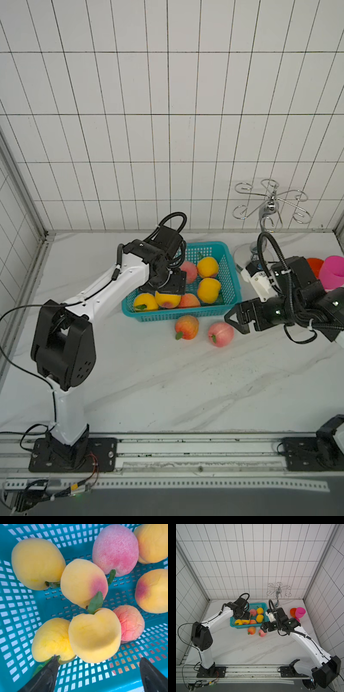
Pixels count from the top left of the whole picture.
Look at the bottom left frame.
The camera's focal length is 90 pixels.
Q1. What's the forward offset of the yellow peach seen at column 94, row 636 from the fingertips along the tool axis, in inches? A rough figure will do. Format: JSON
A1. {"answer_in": 1}

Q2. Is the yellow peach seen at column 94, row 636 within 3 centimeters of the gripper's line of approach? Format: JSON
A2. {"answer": true}

